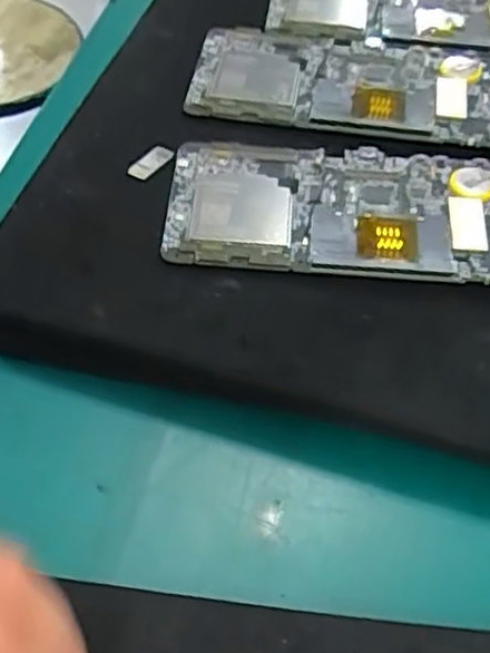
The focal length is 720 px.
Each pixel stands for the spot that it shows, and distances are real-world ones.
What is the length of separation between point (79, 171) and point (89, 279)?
6.4cm

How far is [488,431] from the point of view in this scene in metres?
0.26

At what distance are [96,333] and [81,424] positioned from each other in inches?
1.59

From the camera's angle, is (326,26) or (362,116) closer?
(362,116)

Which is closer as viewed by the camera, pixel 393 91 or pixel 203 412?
pixel 203 412

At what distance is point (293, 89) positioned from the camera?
0.37 m

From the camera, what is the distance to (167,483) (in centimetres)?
29.1

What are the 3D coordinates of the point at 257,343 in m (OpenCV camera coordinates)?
(0.005, 0.007, 0.279)

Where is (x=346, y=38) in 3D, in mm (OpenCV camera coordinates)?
(52, -147, 398)

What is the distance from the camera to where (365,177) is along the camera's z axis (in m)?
0.33

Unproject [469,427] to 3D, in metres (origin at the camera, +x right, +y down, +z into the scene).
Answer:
(0.081, 0.037, 0.260)

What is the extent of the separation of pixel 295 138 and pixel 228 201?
0.05 metres

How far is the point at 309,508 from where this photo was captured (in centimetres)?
28.2

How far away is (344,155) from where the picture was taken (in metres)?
0.34

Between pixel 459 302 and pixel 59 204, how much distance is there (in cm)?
17.6

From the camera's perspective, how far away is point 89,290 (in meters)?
0.29

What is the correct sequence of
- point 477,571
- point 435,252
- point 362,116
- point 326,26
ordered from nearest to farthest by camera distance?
point 477,571, point 435,252, point 362,116, point 326,26

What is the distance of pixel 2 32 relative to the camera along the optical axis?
1.03 m

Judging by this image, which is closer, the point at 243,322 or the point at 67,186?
the point at 243,322

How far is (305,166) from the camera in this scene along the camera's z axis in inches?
13.22

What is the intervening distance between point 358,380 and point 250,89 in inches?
6.68

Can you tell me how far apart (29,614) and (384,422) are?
0.15 metres

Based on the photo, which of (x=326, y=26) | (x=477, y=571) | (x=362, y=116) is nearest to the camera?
(x=477, y=571)
